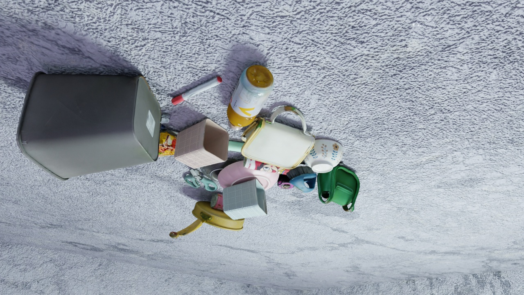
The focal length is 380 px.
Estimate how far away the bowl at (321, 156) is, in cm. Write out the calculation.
Opposite edges: (304, 158), (341, 158)
True size ≈ 9.9 cm
Apparent size = 341 - 304 = 37 px
Depth = focal length · true size / apparent size = 380 · 9.9 / 37 = 101.7 cm
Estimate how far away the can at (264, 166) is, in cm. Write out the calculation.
Opposite edges: (244, 162), (286, 174)
True size ≈ 12.5 cm
Apparent size = √((286 - 244)² + (174 - 162)²) = 44 px
Depth = focal length · true size / apparent size = 380 · 12.5 / 44 = 108.0 cm
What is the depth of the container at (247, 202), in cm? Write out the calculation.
Opposite edges: (223, 199), (266, 199)
True size ≈ 12.8 cm
Apparent size = 266 - 223 = 43 px
Depth = focal length · true size / apparent size = 380 · 12.8 / 43 = 113.1 cm
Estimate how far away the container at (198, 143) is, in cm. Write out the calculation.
Opposite edges: (175, 144), (228, 144)
True size ≈ 13.3 cm
Apparent size = 228 - 175 = 53 px
Depth = focal length · true size / apparent size = 380 · 13.3 / 53 = 95.4 cm
